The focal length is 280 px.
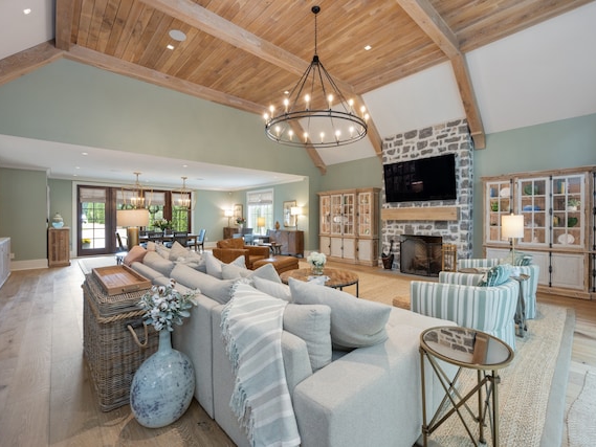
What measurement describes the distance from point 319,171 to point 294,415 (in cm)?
806

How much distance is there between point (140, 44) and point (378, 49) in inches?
154

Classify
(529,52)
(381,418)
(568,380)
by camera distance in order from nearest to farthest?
(381,418) < (568,380) < (529,52)

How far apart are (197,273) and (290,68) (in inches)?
160

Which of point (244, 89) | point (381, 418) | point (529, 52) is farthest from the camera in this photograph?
point (244, 89)

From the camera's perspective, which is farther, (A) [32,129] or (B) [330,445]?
(A) [32,129]

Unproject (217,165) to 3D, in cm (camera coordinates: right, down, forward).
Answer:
(-191, -137, 669)

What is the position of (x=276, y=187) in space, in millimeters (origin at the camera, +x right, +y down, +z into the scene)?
(-770, -1281, 10044)

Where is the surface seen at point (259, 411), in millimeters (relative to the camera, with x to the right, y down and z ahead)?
(-170, 843, 1248)

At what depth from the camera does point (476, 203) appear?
5670mm

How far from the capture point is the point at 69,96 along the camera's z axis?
4864 mm

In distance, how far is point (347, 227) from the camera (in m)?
7.78

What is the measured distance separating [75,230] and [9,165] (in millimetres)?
2893

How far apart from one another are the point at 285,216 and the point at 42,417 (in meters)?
7.96

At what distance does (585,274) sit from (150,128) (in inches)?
316

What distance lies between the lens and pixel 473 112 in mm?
5105

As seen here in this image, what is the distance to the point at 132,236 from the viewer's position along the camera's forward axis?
4.48 meters

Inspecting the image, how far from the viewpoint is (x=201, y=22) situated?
12.1 ft

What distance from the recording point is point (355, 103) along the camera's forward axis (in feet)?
20.6

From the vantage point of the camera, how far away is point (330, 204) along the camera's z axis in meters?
8.18

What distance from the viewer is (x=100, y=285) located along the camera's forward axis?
7.59ft

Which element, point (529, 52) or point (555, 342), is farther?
point (529, 52)

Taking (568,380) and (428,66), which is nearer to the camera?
(568,380)
